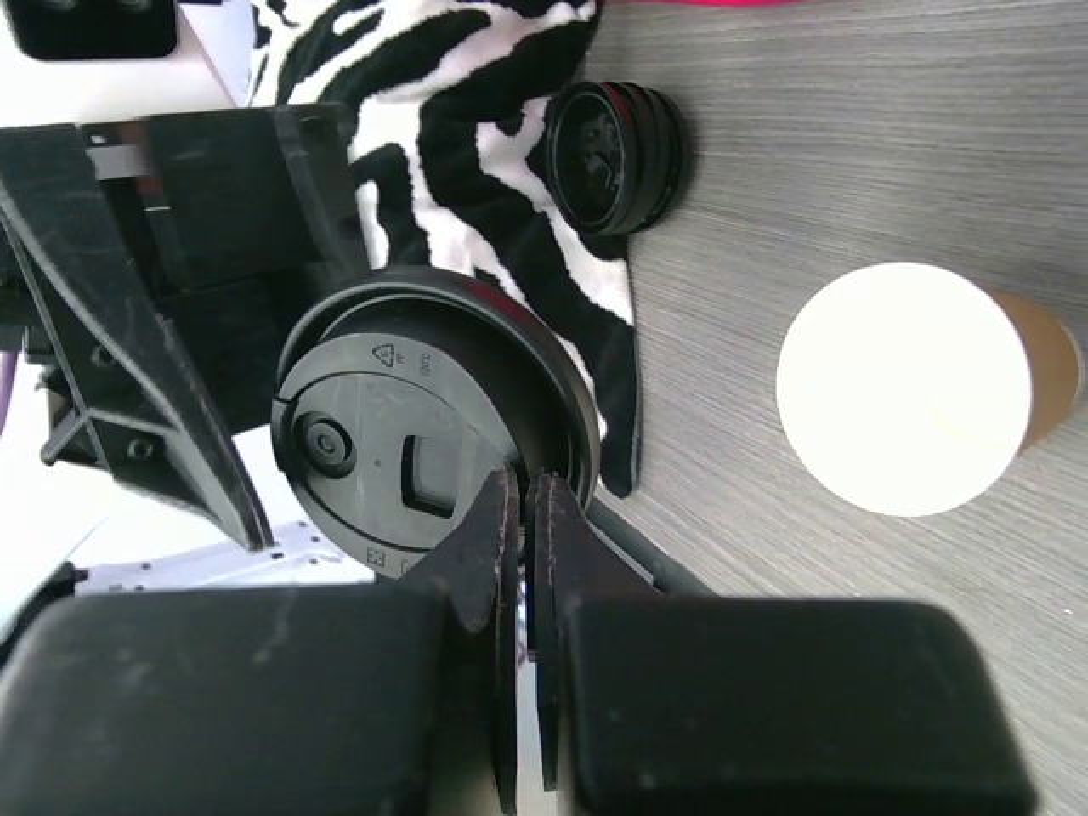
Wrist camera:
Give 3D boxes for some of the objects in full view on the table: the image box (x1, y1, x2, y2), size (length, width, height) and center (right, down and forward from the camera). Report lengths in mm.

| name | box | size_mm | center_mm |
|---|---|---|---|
| white paper cup | [777, 264, 1083, 517] | [85, 85, 91] | [158, -10, 257] |

